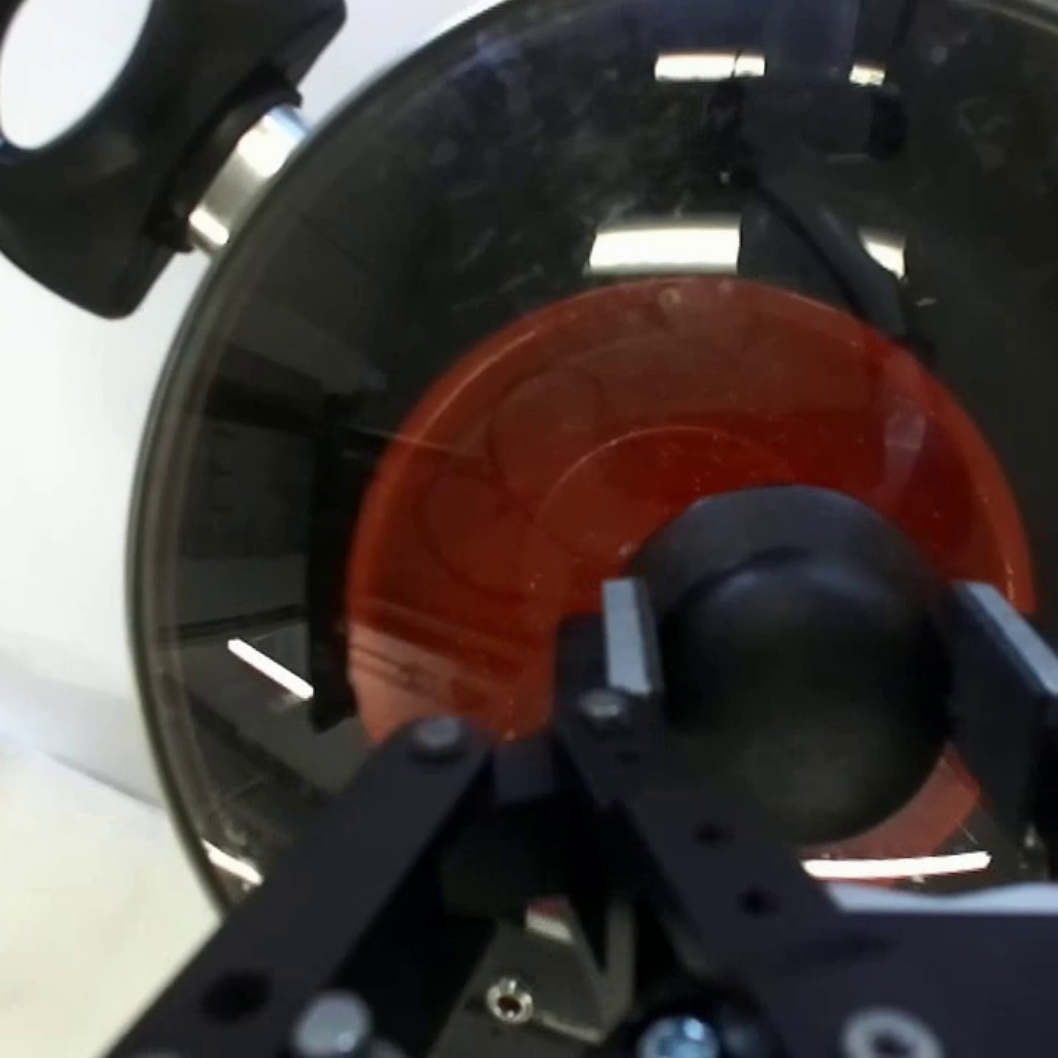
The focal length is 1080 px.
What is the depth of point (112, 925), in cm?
30.7
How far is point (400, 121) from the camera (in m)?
0.202
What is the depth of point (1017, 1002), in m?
0.086
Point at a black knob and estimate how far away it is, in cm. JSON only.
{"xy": [800, 663], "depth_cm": 15.5}
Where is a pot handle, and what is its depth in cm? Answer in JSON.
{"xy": [110, 163], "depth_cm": 19.9}
